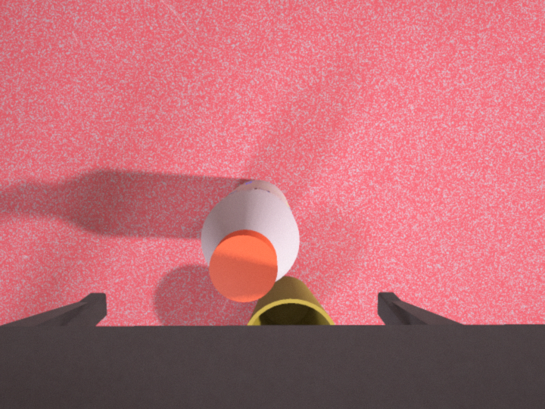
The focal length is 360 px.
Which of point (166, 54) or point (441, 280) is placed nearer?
point (166, 54)

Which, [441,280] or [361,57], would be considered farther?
[441,280]

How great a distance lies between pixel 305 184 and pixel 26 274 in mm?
280

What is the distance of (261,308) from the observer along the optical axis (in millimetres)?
259

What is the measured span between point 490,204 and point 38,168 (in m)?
0.423

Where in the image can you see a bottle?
(248, 251)

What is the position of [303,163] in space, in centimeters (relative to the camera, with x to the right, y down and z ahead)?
(2.9, -3.8, 33.0)

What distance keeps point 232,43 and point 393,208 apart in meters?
0.210

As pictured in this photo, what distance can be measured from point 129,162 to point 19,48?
136mm

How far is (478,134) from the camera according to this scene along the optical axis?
0.328 metres

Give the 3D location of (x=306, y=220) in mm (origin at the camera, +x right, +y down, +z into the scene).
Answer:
(32, 15, 336)

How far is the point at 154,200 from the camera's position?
0.333 metres

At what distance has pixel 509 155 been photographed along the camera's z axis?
33.0cm

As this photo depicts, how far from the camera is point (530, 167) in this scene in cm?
33.2

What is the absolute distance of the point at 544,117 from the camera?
1.070ft

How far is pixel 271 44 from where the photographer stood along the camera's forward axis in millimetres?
317

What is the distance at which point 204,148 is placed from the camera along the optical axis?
327 millimetres
